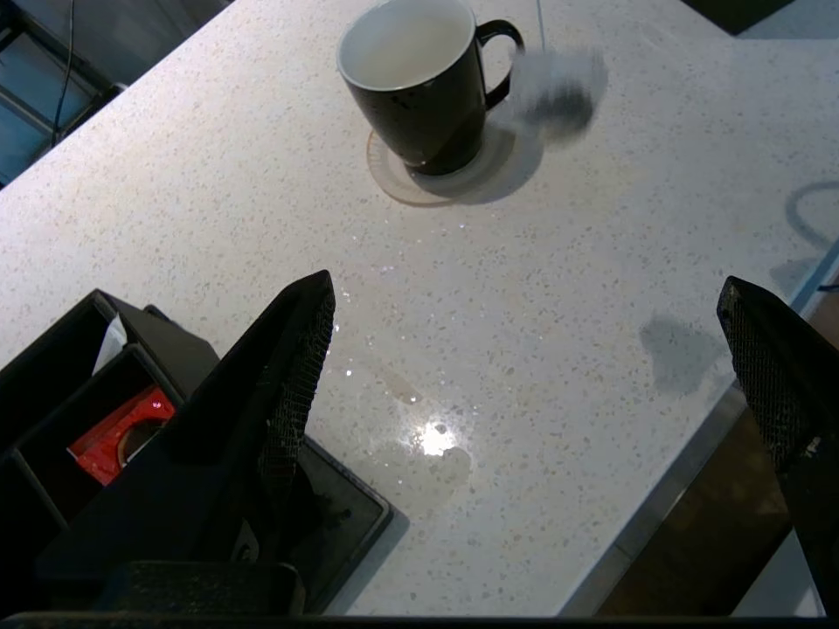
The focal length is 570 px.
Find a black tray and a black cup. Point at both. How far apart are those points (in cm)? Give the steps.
Black tray: pixel (341, 514), depth ≈ 32.7 cm
Black cup: pixel (414, 79), depth ≈ 35.6 cm
Offset in the image plane ≈ 26.6 cm
Depth offset = 35.6 − 32.7 = 2.9 cm
Distance = √(offset in the image plane² + depth offset²) = √(26.6² + 2.9²) = 26.8 cm
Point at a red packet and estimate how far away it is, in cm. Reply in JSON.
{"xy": [117, 428], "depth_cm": 30.7}
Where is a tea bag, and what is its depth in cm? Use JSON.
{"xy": [553, 83], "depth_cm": 44.7}
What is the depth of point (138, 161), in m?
0.500
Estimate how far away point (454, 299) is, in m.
0.380
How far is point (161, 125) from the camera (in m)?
0.514
